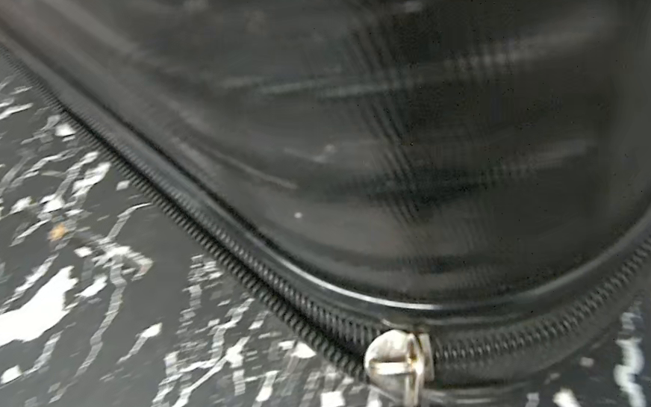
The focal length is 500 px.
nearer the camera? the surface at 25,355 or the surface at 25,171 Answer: the surface at 25,355
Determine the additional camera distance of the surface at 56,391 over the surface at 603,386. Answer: 7.2cm
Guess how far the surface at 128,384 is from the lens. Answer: 24.2cm
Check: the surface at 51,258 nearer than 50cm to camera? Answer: yep
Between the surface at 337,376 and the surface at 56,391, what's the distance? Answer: 12.4cm
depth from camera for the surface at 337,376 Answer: 21.5cm
